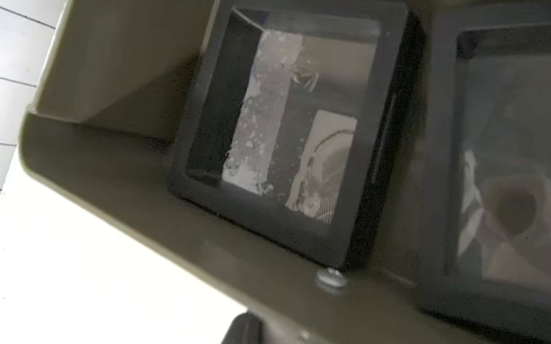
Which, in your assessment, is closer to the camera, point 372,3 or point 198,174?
point 372,3

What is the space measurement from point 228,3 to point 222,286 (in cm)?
9.1

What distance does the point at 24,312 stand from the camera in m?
0.488

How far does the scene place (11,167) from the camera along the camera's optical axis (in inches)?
21.37

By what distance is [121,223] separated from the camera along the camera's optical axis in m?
0.102

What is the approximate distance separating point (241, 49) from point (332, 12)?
0.125 feet

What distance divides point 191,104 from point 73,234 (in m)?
0.373

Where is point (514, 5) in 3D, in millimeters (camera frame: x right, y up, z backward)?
(59, 38, -85)

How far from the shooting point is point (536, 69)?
89 mm

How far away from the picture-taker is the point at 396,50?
0.336ft

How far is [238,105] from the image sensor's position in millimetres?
141

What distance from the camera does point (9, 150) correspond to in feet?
1.860

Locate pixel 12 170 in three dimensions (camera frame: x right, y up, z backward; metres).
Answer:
(-0.333, 0.007, -0.542)

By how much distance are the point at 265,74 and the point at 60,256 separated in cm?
41.3

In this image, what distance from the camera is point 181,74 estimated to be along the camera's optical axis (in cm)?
15.2

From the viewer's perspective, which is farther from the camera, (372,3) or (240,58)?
(240,58)

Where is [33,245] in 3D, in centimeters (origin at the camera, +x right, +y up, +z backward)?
(-27.4, -7.4, -49.4)

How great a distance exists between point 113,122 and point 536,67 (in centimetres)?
13.3

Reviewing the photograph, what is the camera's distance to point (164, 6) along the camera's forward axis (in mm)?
136

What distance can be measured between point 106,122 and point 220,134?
1.52 inches
